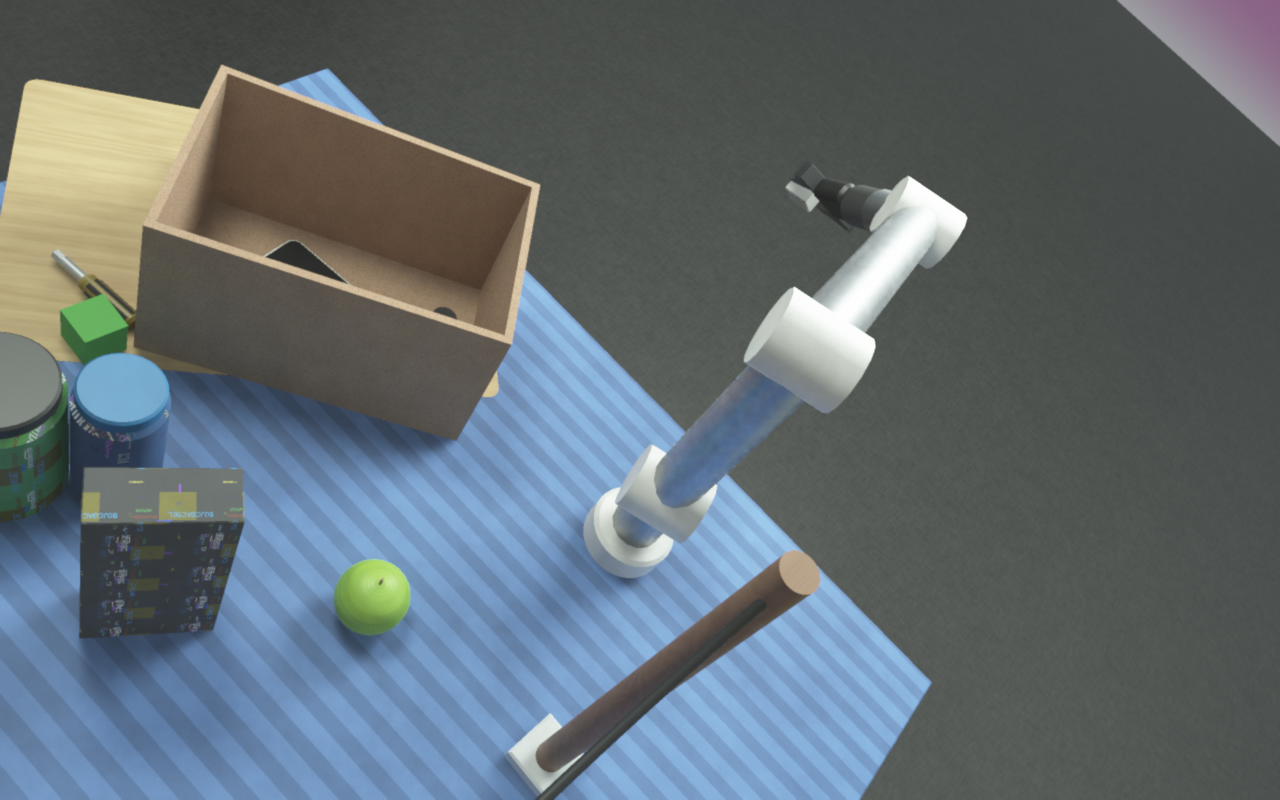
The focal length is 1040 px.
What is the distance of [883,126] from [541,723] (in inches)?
104.47

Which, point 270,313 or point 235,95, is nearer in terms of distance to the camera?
point 270,313

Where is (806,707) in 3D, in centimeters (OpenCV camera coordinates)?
(16.4, 30.4, 102.2)

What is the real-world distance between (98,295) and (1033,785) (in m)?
1.927

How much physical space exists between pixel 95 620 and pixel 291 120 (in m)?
0.466

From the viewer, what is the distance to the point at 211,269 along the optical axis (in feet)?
2.732

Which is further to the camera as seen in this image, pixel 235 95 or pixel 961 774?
pixel 961 774

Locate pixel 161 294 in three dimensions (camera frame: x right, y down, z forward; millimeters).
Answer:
(-399, -88, 862)

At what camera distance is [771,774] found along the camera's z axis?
96.8cm

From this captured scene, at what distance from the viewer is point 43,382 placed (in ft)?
2.392

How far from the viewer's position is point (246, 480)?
90.4 cm

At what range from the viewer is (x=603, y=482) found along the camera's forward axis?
1.062 meters

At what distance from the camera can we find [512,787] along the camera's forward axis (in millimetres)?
862

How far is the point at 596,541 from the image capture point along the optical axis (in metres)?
0.991

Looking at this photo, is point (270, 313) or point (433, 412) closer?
point (270, 313)

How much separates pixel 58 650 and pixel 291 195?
0.473m

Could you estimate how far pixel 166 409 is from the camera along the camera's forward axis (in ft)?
2.538
